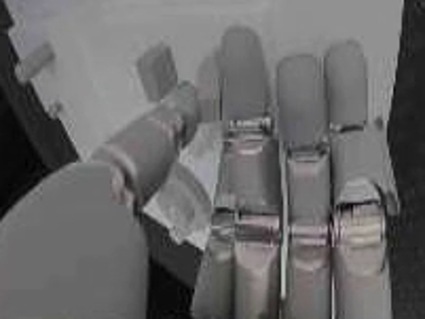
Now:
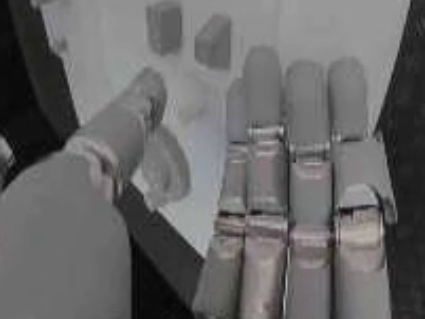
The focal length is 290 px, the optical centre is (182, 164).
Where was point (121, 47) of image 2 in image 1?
[117, 98]
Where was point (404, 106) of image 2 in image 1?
[414, 87]
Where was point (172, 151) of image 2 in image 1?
[193, 188]
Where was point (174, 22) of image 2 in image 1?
[166, 63]
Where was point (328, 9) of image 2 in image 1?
[322, 13]
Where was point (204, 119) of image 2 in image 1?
[215, 148]
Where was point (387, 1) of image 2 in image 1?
out of view
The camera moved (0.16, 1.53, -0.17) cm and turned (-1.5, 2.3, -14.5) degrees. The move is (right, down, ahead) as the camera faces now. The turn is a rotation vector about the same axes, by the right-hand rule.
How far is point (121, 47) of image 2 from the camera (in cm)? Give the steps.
Same point in image 1: (117, 98)
Lens distortion: too large to triangulate
Depth ≈ 22.6 cm
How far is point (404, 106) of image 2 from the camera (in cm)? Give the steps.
Same point in image 1: (414, 87)
Lens distortion: too large to triangulate
Depth ≈ 9.7 cm
